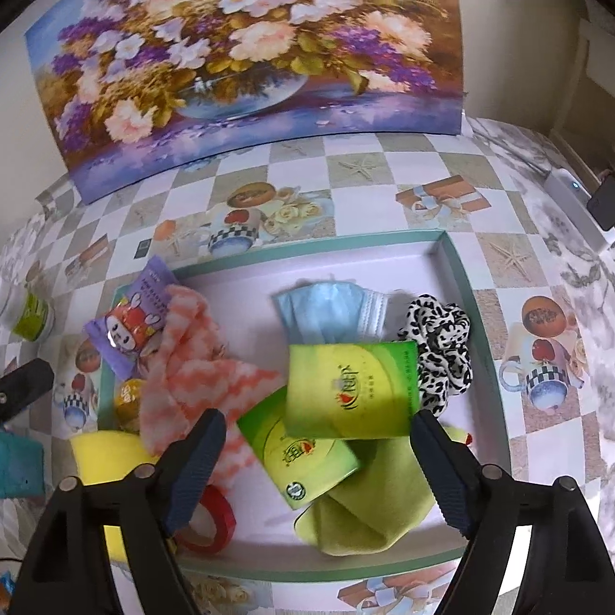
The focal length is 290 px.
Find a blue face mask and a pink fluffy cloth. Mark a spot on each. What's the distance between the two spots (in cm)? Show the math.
Blue face mask: pixel (324, 312), depth ≈ 19.0 cm
Pink fluffy cloth: pixel (190, 379), depth ≈ 15.0 cm
Difference in the image plane ≈ 8.5 cm
Depth difference = 19.0 − 15.0 = 4.0 cm
Straight-line distance = √(difference in the image plane² + depth difference²) = √(8.5² + 4.0²) = 9.4 cm
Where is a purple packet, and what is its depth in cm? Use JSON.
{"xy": [119, 334], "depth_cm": 19.0}
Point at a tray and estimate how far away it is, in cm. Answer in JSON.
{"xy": [405, 265], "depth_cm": 22.6}
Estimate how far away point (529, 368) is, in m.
0.186
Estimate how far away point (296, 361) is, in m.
0.141
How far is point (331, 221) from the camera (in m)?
0.252
